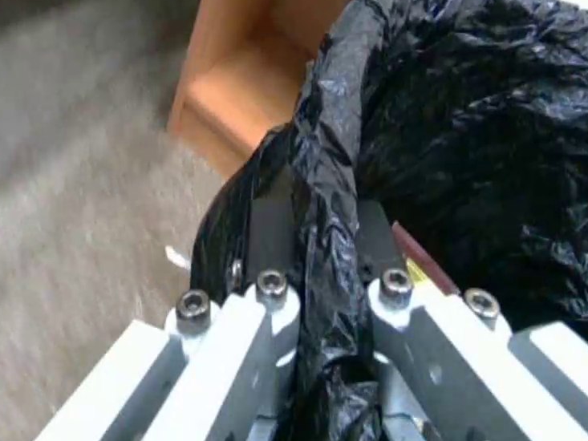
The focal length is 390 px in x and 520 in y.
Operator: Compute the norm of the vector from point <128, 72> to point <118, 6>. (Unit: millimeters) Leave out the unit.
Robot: 139
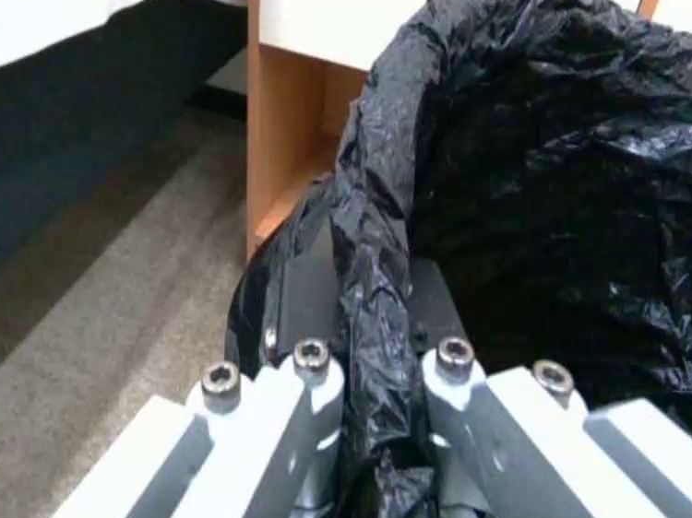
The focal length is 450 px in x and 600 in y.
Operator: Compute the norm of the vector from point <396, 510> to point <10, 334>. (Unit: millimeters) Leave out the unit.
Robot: 649
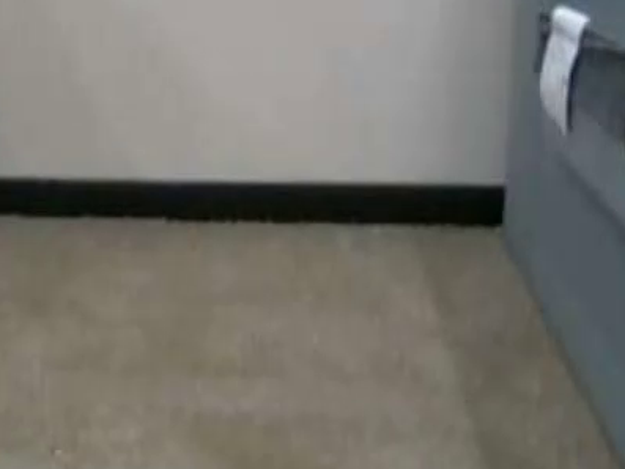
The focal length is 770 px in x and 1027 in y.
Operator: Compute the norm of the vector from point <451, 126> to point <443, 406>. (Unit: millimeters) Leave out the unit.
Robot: 423
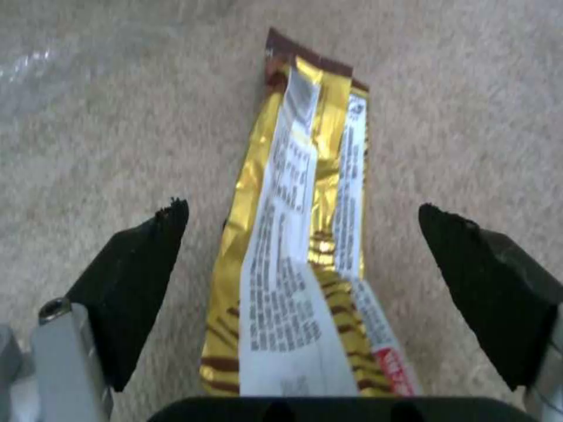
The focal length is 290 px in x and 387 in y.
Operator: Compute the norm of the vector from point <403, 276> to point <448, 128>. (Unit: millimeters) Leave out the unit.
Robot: 98
